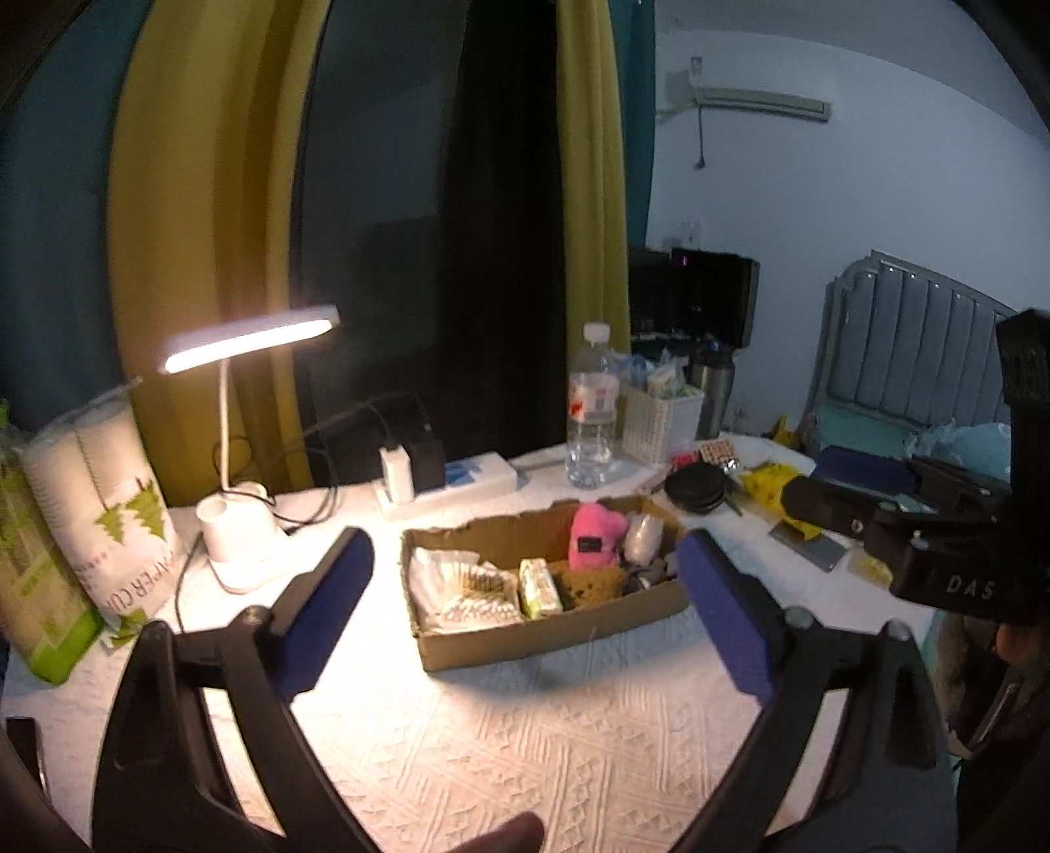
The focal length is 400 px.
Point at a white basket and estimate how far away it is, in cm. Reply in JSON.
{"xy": [657, 428], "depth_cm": 58.7}
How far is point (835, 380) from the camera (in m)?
1.670
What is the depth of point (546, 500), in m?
0.535
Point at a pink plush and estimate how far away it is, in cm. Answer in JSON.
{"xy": [596, 525], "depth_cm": 38.3}
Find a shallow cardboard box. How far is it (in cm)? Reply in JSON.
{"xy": [504, 540], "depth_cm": 39.2}
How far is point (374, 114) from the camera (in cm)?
66.8
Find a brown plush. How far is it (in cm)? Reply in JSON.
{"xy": [588, 588], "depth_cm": 33.4}
